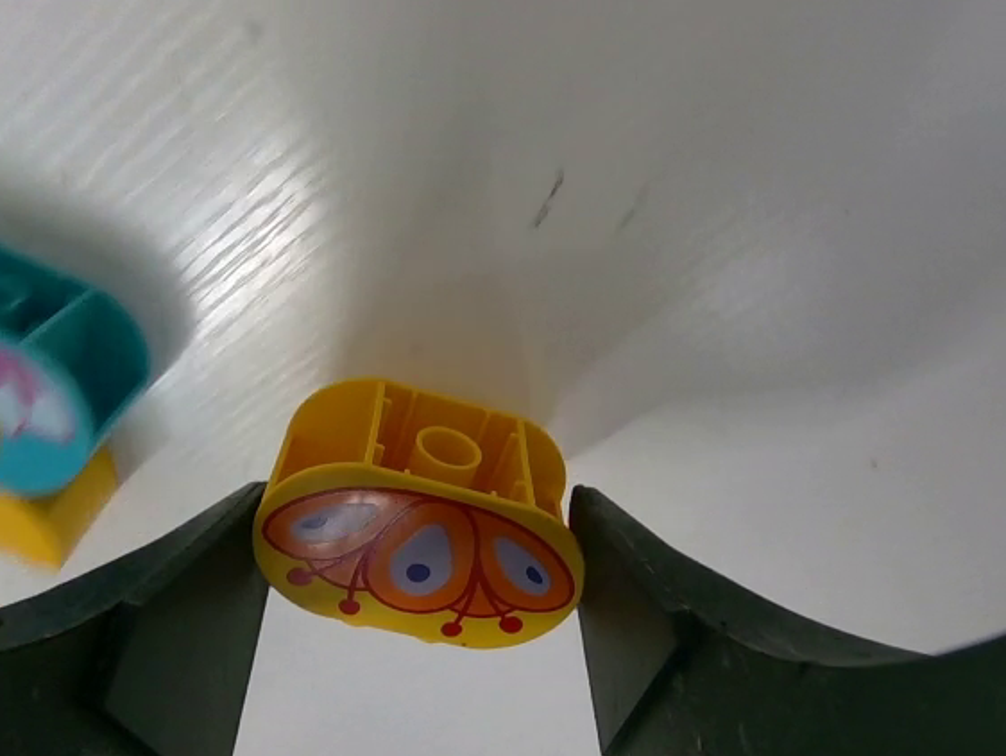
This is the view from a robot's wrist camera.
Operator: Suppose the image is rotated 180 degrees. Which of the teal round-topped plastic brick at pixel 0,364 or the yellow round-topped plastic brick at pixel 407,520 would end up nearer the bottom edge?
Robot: the teal round-topped plastic brick
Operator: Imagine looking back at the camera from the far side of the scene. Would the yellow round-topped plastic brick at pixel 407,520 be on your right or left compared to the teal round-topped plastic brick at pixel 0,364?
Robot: left
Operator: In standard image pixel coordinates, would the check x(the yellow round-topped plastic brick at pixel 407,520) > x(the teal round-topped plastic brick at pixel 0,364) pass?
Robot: yes
